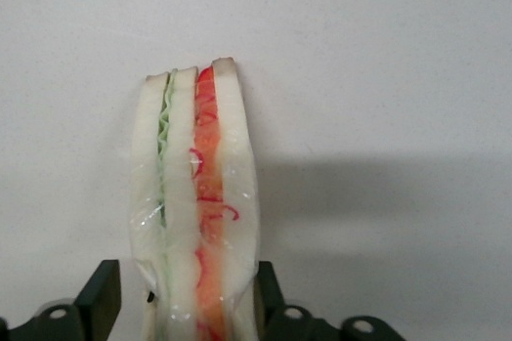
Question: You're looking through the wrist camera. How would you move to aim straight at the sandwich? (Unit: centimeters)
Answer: Right: 0.3 centimetres; up: 3.5 centimetres.

